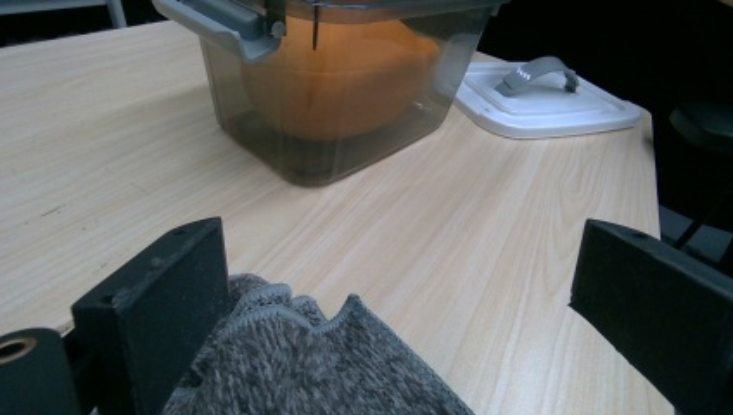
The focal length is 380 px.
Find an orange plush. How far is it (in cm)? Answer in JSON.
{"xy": [327, 92], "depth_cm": 22.7}
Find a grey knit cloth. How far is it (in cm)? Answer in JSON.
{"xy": [286, 362], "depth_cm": 13.3}
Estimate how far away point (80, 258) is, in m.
0.202
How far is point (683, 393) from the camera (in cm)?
6.2
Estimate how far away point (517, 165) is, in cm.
34.6
